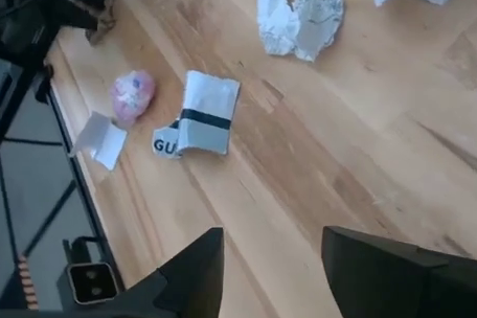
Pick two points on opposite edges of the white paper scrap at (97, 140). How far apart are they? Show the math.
Real size ≈ 4.6 cm
Edge pixels: (80, 133), (120, 150)
Size in pixels = sqrt((120 - 80)^2 + (150 - 133)^2) = 43 px
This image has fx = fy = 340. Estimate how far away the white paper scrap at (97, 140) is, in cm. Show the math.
Depth = focal length * real size / size in pixels = 340 * 4.6 / 43 = 36.4 cm
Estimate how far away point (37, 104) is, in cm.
55.8
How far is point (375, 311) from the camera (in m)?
0.074
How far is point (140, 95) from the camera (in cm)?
34.4
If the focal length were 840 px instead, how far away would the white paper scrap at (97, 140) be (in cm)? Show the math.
Depth = focal length * real size / size in pixels = 840 * 4.6 / 43 = 89.9 cm
